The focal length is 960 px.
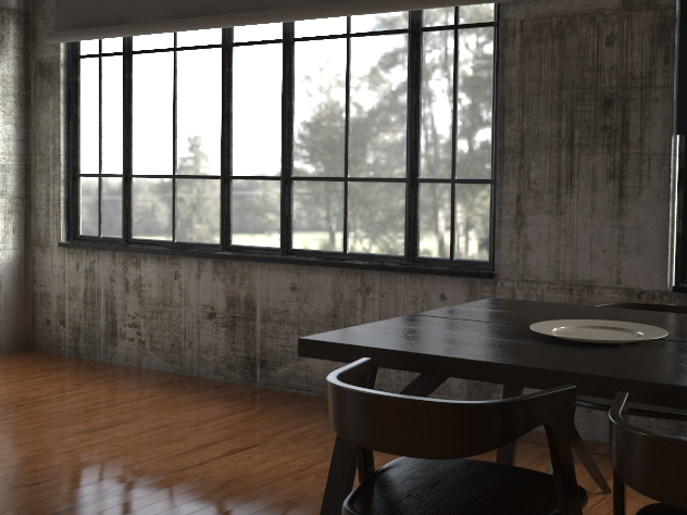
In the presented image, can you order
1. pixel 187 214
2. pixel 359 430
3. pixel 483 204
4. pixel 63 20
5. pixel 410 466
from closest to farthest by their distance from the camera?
pixel 359 430
pixel 410 466
pixel 483 204
pixel 187 214
pixel 63 20

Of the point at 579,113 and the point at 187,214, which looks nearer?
the point at 579,113

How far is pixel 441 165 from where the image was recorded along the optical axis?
257 inches

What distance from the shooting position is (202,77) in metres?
7.76

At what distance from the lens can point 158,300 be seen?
804cm

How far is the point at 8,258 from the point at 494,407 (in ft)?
23.0

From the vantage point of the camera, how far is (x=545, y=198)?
6.00 m

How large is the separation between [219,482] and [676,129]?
3.25m

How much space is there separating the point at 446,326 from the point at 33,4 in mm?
6331

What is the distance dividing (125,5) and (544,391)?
6.27 m

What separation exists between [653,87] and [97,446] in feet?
12.8

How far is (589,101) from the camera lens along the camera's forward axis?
5.79 m

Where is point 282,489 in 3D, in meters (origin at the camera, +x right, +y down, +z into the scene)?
(-0.31, 1.19, 5.00)

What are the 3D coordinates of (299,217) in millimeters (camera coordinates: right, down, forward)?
(-328, -300, 7275)

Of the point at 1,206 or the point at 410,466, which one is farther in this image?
the point at 1,206

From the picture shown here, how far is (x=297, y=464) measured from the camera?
5439 millimetres

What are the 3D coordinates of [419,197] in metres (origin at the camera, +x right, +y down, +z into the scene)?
(0.52, -0.42, 6.66)

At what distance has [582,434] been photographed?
5953 millimetres

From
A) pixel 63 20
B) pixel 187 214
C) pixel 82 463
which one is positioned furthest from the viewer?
pixel 63 20

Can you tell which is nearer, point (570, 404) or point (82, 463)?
point (570, 404)

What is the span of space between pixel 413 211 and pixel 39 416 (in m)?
2.83

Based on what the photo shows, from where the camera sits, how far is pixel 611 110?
18.8 ft

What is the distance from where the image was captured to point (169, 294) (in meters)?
7.96
